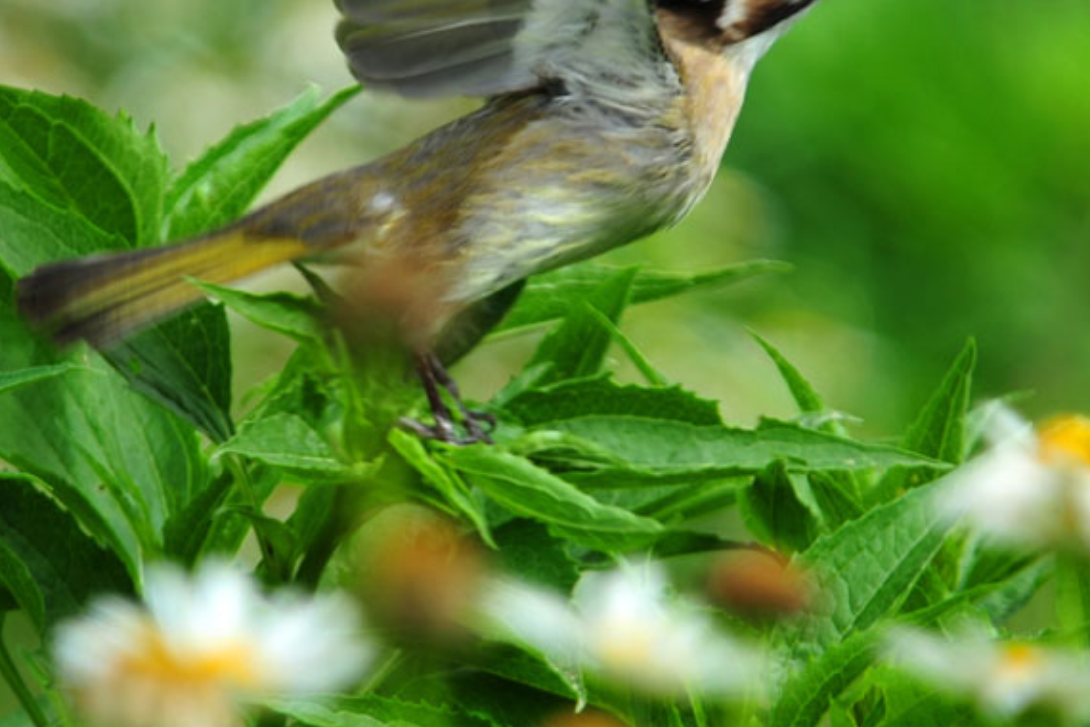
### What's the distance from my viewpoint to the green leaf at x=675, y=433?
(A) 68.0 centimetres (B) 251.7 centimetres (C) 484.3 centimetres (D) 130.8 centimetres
(A) 68.0 centimetres

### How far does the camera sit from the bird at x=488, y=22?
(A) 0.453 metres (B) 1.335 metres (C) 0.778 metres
(C) 0.778 metres

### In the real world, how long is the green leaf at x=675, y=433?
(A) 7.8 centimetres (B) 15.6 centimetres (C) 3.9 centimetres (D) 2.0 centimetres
(A) 7.8 centimetres

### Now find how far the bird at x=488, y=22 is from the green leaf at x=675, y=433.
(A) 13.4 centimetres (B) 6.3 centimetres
(A) 13.4 centimetres

